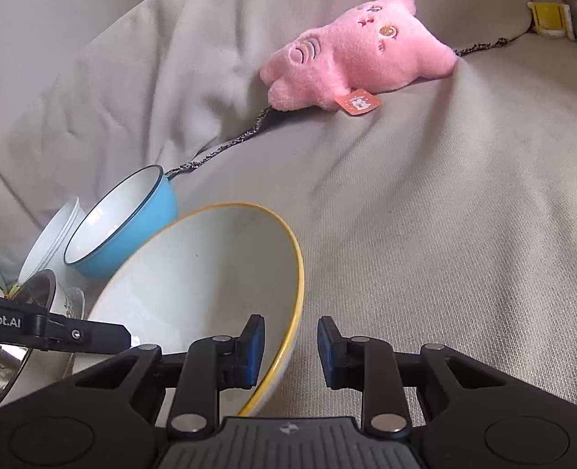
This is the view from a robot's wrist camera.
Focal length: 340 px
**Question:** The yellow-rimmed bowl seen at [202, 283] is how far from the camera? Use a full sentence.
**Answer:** The yellow-rimmed bowl seen at [202, 283] has a depth from the camera of 18.5 cm.

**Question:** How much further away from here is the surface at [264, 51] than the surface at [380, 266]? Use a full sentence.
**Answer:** The surface at [264, 51] is farther from the camera than the surface at [380, 266] by 23.4 cm.

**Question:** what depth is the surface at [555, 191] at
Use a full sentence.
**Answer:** Seen from the camera, the surface at [555, 191] lies at a depth of 16.5 cm.

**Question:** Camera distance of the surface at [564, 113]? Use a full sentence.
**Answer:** The camera sees the surface at [564, 113] at a depth of 20.4 cm.

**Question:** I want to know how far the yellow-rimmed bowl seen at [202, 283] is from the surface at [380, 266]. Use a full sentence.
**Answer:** The actual distance between the yellow-rimmed bowl seen at [202, 283] and the surface at [380, 266] is close to 10.4 cm.

